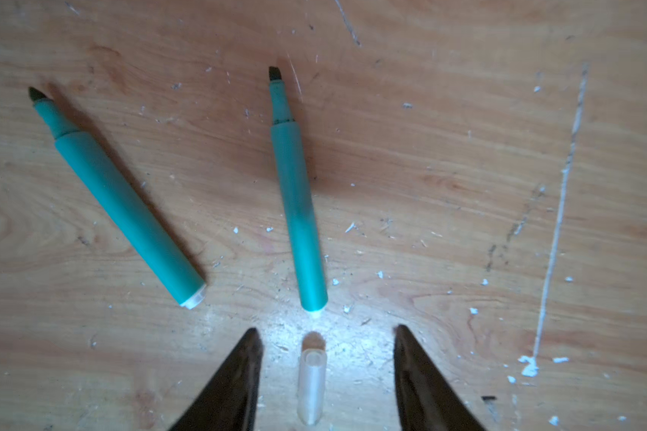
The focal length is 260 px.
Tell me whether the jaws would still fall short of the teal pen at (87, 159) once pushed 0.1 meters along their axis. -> No.
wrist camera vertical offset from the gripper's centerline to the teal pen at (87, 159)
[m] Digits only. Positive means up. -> +0.047
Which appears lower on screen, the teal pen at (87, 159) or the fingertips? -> The fingertips.
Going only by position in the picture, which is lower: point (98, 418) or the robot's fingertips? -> Point (98, 418).
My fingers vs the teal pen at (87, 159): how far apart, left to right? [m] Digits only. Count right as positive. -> -0.112
